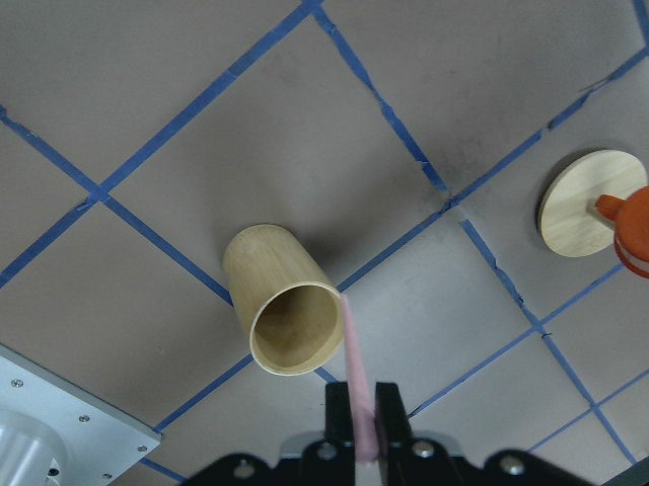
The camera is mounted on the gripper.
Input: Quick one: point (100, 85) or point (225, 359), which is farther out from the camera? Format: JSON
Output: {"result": "point (225, 359)"}
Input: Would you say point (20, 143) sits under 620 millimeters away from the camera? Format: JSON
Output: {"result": true}
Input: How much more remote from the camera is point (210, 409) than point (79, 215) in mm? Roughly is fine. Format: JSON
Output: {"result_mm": 141}
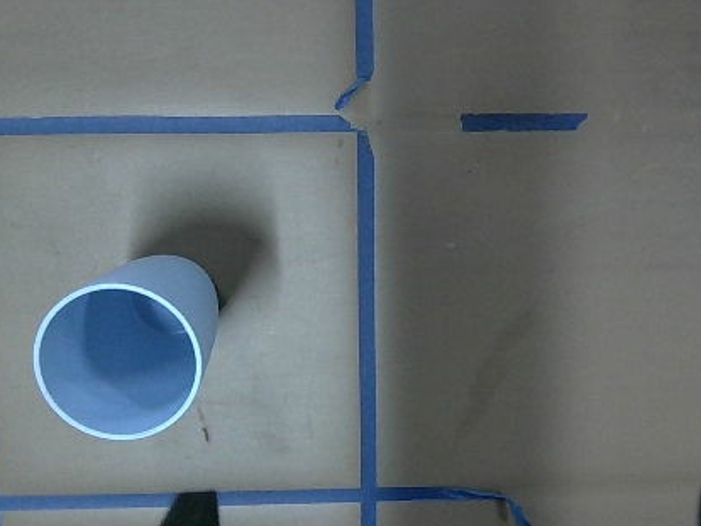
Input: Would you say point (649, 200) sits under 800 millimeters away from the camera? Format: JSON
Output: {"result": true}
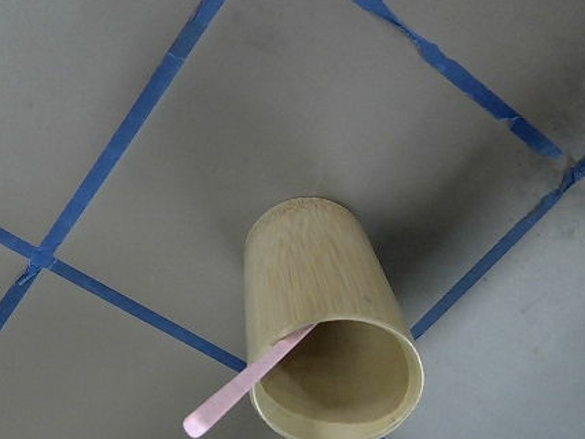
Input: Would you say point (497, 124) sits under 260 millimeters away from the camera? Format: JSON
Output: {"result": false}
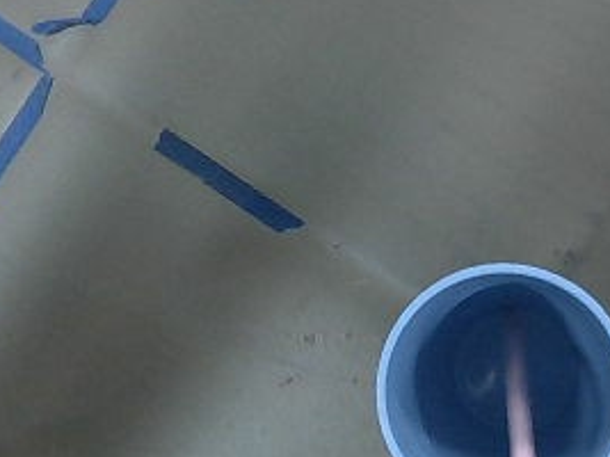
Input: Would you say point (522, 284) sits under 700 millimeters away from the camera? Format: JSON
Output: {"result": true}
